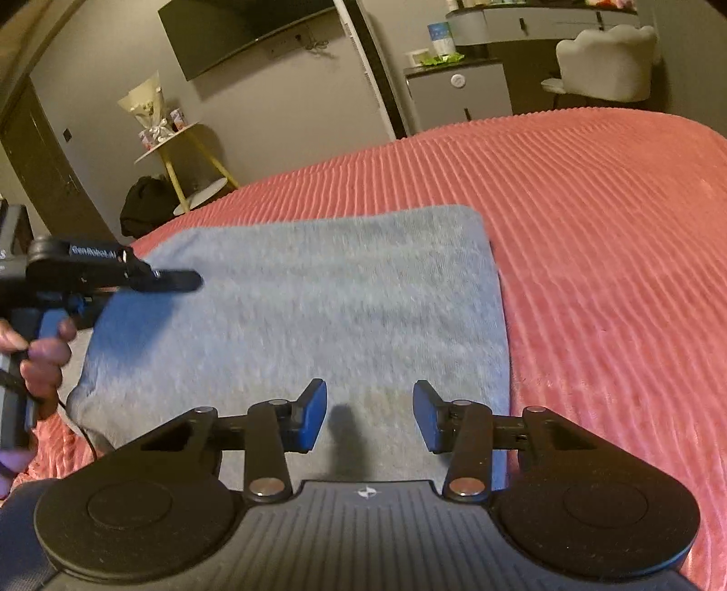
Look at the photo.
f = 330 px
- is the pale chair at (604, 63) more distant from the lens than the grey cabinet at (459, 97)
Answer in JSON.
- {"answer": false}
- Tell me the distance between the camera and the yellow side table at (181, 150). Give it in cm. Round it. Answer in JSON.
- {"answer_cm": 182}
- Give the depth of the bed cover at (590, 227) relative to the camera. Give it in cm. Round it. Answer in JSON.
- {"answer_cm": 24}
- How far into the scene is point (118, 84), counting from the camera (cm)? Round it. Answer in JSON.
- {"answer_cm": 146}
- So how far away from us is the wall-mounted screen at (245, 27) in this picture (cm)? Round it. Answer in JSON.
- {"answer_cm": 126}
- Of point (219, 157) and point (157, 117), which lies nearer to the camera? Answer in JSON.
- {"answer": "point (157, 117)"}
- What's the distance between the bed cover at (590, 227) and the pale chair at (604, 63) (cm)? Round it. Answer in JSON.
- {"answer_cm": 110}
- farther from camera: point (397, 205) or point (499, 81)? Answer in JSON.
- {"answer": "point (499, 81)"}
